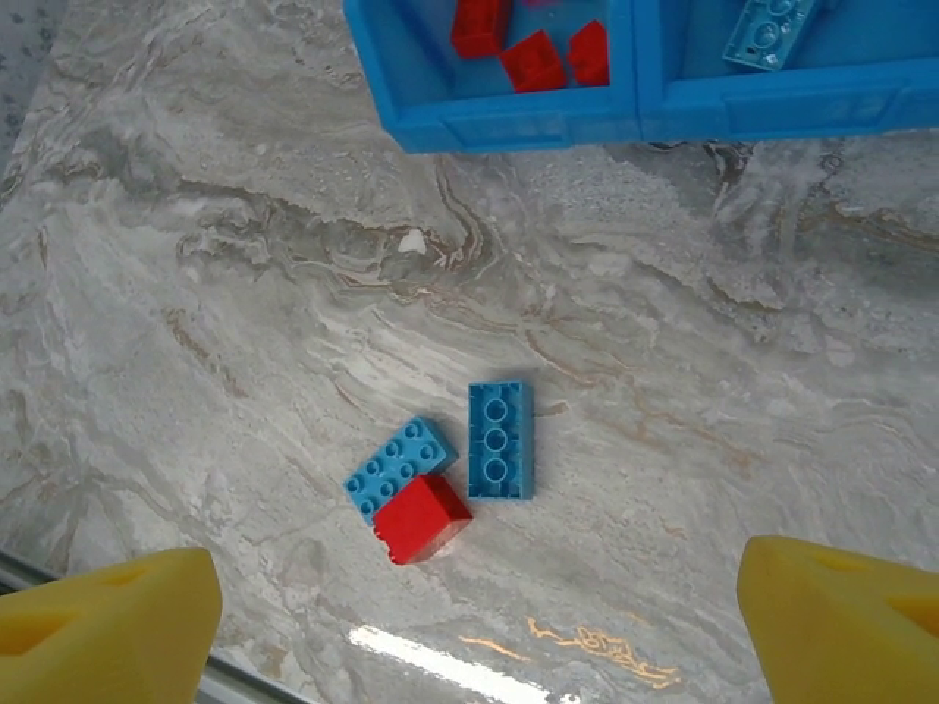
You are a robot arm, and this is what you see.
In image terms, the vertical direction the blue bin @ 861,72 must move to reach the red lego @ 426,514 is down.
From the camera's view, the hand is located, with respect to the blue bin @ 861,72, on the left.
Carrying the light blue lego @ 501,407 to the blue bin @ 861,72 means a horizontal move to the right in the frame.
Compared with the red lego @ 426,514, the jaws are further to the right in the image.
